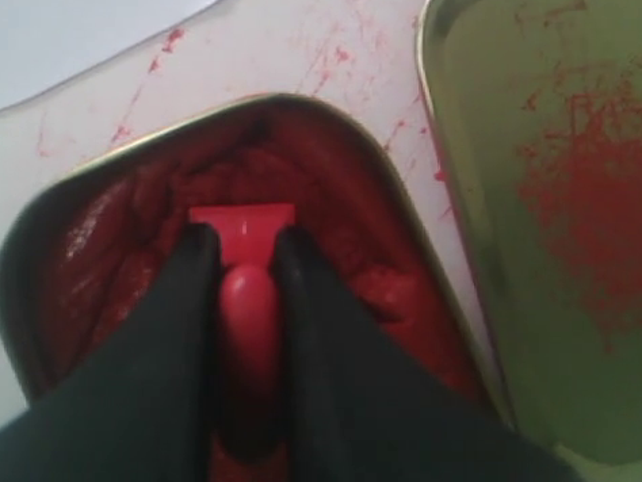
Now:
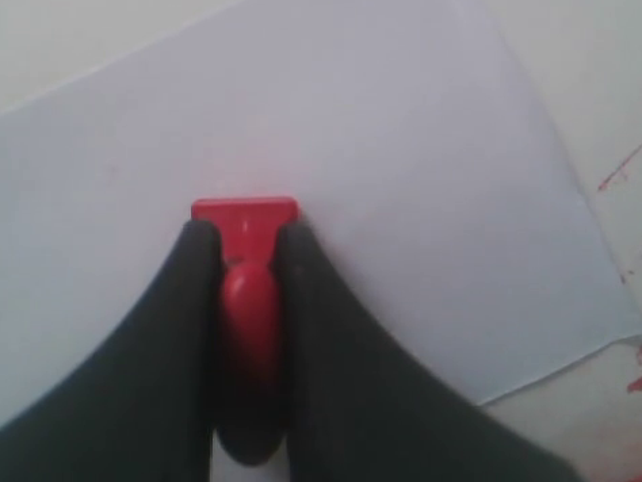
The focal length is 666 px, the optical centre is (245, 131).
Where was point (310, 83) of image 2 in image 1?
out of view
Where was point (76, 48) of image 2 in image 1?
out of view
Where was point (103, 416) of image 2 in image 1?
on the gripper
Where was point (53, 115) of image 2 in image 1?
out of view
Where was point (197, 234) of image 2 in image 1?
moved
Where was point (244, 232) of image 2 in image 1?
moved
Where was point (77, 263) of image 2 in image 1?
out of view
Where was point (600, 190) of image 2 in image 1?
out of view
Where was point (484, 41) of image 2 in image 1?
out of view
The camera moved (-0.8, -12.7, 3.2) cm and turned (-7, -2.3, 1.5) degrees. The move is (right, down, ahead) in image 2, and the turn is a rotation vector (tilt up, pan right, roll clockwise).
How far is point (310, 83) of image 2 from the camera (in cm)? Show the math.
Match in image 1: out of view, so can't triangulate
Depth ≈ 12.3 cm
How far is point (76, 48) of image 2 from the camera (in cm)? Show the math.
Match in image 1: out of view, so can't triangulate
Depth ≈ 12.3 cm
